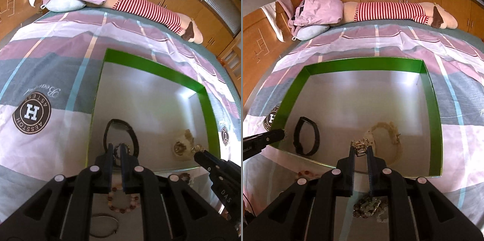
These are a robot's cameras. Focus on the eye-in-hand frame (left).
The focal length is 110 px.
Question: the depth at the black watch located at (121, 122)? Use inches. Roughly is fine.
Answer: 7 inches

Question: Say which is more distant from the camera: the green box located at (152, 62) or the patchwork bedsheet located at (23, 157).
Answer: the green box

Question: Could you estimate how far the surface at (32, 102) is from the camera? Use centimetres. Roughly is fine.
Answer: 17 centimetres

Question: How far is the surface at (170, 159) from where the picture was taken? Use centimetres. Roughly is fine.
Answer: 22 centimetres

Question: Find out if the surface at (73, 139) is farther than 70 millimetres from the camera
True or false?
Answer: true

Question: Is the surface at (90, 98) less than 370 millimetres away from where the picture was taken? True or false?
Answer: true

